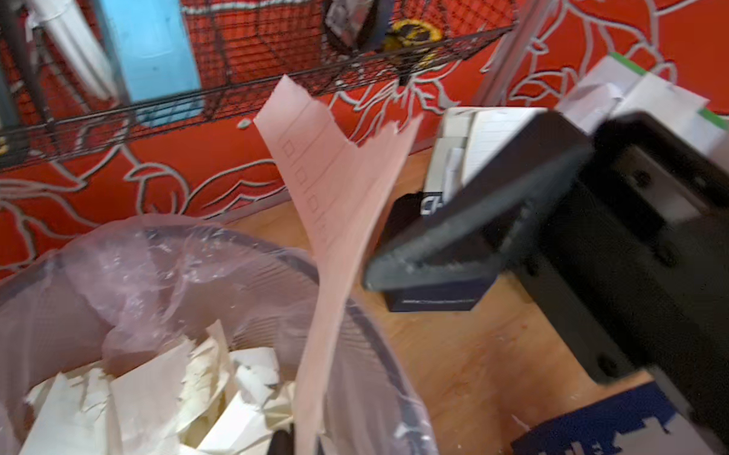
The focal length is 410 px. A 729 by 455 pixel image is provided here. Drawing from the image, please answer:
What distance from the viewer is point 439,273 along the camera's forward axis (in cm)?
15.7

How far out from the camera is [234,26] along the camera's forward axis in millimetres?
415

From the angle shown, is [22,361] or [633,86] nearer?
[22,361]

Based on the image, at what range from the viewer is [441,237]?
13.5 cm

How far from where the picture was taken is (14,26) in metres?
0.203

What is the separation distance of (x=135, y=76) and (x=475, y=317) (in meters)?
0.516

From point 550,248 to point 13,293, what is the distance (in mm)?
246

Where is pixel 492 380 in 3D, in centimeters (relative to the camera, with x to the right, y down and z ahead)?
(15.5, 18.0, 55.3)

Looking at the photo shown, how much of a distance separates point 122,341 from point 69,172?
0.892 ft

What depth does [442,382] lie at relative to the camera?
529 millimetres

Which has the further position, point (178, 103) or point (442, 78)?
point (442, 78)

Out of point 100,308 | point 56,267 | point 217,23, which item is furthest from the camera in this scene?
point 217,23

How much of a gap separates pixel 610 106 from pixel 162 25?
1.851 feet

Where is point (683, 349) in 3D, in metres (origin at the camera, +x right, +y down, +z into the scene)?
(0.091, 0.033, 0.138)

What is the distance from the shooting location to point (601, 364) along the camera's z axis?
0.160 m

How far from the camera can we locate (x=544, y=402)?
0.556m

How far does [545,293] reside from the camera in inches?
6.86

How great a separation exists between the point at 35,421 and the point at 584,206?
0.290 m

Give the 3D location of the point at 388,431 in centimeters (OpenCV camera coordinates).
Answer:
(1.0, 9.1, 20.1)

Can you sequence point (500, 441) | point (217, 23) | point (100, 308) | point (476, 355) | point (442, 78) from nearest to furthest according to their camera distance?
point (100, 308) < point (217, 23) < point (500, 441) < point (476, 355) < point (442, 78)

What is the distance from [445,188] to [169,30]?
1.072 feet

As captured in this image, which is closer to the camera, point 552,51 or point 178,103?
point 178,103

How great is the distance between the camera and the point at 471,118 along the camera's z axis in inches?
17.51
